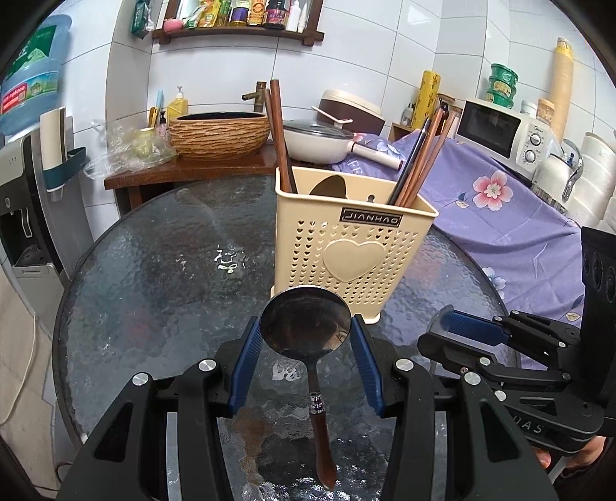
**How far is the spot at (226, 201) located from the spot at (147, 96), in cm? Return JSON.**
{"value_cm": 87}

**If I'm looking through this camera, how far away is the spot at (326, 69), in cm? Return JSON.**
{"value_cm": 87}

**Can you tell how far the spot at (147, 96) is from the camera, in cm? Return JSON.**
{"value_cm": 70}

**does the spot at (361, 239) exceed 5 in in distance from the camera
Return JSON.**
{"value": true}

